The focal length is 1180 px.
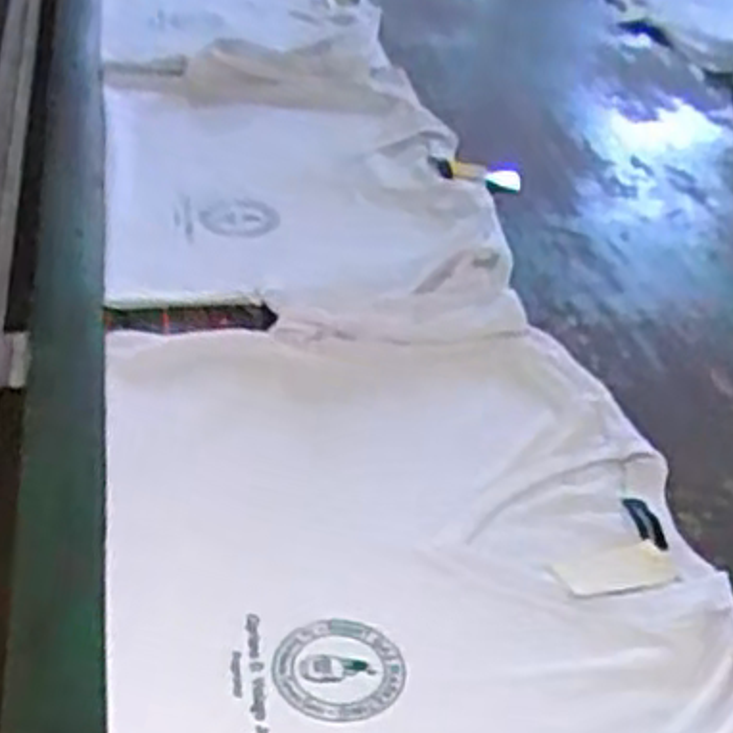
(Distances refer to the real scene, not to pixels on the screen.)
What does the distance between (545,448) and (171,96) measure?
72.0cm

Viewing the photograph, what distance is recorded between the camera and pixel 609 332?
3.216ft

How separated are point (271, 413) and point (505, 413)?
17.5 cm

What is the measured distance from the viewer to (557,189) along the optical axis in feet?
4.106

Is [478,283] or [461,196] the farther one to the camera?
[461,196]

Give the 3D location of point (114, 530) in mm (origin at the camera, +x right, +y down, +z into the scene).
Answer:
(-163, 106, 754)

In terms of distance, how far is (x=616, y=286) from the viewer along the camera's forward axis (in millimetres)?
1061

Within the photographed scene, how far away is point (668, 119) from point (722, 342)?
0.422m

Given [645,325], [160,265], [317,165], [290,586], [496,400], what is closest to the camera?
[290,586]

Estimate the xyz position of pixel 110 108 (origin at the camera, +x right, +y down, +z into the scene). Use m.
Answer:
(-0.290, -0.290, 1.353)

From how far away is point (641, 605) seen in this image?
0.705 m

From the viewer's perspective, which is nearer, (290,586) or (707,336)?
(290,586)

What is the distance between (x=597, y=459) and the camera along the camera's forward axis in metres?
0.816

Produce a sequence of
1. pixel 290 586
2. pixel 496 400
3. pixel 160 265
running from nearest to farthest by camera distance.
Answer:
1. pixel 290 586
2. pixel 496 400
3. pixel 160 265

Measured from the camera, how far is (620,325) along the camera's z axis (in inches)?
39.00

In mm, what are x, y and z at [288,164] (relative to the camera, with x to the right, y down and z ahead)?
(-85, -219, 1298)

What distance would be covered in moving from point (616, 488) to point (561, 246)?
0.359 meters

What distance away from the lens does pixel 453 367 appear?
0.914 meters

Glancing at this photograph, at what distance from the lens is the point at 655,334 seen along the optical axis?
0.980 m

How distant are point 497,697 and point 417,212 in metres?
0.601

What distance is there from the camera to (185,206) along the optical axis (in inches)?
43.18

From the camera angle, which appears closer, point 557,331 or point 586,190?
point 557,331

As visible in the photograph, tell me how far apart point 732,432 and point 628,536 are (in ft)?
0.520
